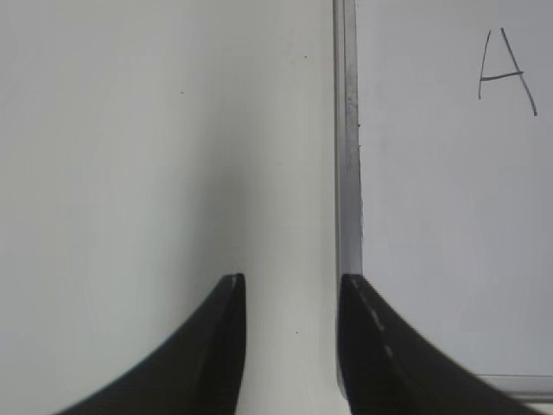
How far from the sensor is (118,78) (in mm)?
389

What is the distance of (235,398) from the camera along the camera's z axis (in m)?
0.106

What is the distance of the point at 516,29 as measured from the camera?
0.382 m

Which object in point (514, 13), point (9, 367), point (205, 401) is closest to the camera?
point (205, 401)

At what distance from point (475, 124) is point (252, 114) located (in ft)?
0.621

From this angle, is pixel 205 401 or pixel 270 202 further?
pixel 270 202

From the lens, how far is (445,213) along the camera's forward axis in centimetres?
34.2

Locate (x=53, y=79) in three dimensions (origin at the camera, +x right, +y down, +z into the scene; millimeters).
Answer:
(-203, -103, 390)

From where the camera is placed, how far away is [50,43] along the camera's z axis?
1.315ft

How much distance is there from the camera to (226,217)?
1.153ft

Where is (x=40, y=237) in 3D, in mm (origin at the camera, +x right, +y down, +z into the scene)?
(-194, 36, 352)

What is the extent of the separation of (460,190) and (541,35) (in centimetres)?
16.6

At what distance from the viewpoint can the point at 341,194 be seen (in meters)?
0.349

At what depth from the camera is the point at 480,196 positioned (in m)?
0.344

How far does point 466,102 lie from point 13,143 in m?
0.393

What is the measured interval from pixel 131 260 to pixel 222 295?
0.264 meters

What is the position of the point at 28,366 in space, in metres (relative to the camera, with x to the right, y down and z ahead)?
(-0.189, 0.132, 0.326)

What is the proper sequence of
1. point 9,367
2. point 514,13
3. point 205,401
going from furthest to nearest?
point 514,13, point 9,367, point 205,401

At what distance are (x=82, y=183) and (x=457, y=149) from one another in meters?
0.316

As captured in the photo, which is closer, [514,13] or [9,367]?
[9,367]

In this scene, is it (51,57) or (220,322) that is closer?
(220,322)

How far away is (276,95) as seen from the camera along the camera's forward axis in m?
0.379

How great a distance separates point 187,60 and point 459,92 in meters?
0.243
